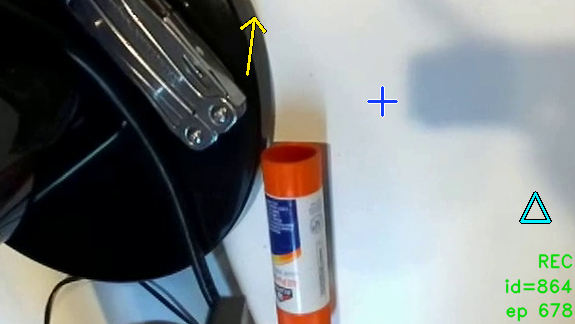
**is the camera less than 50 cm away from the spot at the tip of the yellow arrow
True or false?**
True

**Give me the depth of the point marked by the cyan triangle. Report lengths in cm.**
The camera is 32.5 cm from the point marked by the cyan triangle.

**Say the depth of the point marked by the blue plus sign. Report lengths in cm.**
32.2 cm, roughly.

